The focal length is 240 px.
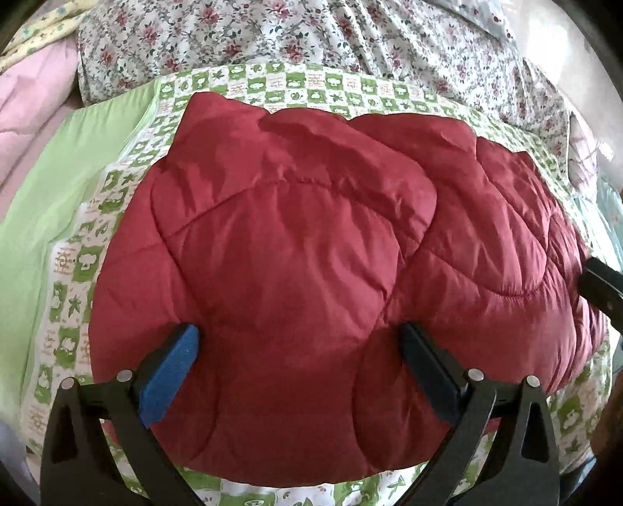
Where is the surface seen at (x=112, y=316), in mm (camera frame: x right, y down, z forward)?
(-95, 31, 91)

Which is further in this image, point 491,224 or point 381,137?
point 381,137

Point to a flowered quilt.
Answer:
[272,35]

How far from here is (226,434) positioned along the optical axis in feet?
0.265

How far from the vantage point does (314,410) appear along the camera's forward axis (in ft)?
0.276

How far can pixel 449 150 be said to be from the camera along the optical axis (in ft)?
0.519

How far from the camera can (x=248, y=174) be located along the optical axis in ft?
0.412

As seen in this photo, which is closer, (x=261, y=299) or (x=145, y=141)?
(x=261, y=299)

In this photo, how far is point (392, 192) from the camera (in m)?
0.123

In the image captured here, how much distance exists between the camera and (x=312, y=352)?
93mm

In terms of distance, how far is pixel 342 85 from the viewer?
399 mm

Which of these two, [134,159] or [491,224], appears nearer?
[491,224]

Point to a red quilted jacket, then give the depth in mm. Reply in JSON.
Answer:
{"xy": [311, 233], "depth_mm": 110}

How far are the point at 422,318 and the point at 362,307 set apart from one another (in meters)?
0.032

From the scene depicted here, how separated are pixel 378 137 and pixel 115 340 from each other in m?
0.227

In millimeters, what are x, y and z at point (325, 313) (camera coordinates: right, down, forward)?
(10, 24, 96)

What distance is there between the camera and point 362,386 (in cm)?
9.1

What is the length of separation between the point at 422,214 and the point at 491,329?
73mm

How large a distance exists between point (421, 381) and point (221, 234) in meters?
0.109

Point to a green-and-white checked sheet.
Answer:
[78, 272]
